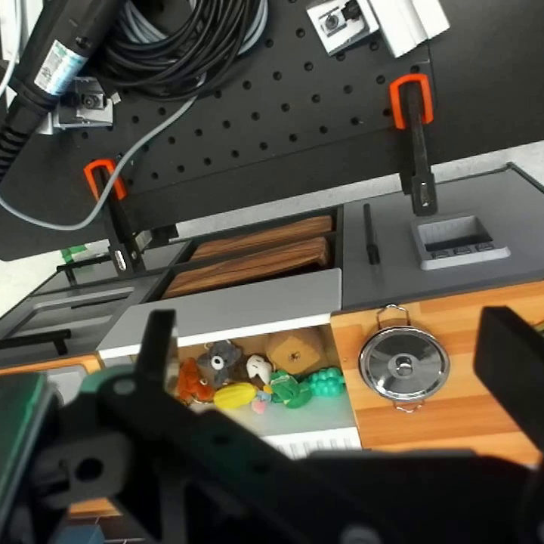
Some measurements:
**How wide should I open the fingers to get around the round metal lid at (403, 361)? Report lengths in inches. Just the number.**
3.9

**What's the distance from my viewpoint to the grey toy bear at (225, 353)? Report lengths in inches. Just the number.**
31.9

